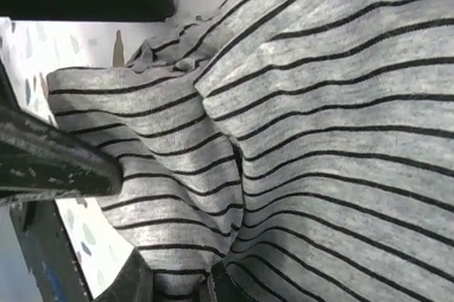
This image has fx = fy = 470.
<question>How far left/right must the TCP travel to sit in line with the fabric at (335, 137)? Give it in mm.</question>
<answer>right by 34</answer>
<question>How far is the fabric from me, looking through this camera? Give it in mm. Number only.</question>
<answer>101</answer>
